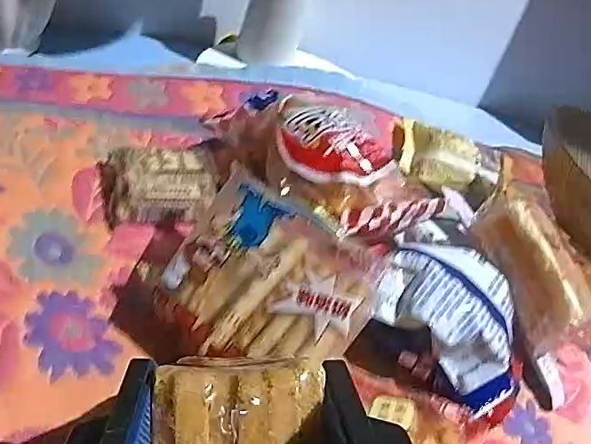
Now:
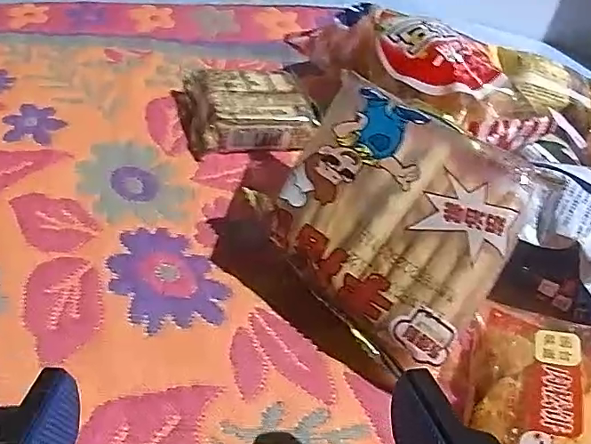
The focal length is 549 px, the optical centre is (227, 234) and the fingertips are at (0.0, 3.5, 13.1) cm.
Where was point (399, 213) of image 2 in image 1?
[259, 297]
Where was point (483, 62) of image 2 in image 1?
[374, 150]
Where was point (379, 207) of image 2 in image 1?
[244, 290]
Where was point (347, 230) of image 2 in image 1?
[217, 306]
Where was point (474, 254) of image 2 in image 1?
[319, 333]
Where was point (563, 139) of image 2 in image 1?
[457, 216]
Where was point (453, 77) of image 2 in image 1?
[340, 167]
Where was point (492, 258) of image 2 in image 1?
[336, 338]
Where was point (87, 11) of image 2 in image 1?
[33, 77]
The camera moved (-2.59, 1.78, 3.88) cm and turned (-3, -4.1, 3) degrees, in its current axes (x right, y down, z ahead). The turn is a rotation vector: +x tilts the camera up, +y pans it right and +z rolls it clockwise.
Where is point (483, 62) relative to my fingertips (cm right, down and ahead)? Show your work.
Match in image 1: (374, 150)
Lens distortion: too large to triangulate
Depth ≈ 22.6 cm
Right of the camera ≈ 11.9 cm
Down from the camera ≈ -8.0 cm
Offset = (right, down, depth) - fingertips = (11.9, -8.0, 22.6) - (0.0, 3.5, 13.1) = (11.9, -11.5, 9.5) cm
Is that point where the fingertips would close? no
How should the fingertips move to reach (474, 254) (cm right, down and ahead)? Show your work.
Match in image 1: (319, 333)
Lens distortion: too large to triangulate
Depth ≈ 15.3 cm
Right of the camera ≈ 7.4 cm
Down from the camera ≈ 0.6 cm
Offset = (right, down, depth) - fingertips = (7.4, 0.6, 15.3) - (0.0, 3.5, 13.1) = (7.4, -2.9, 2.2) cm
Is that point where the fingertips would close? no
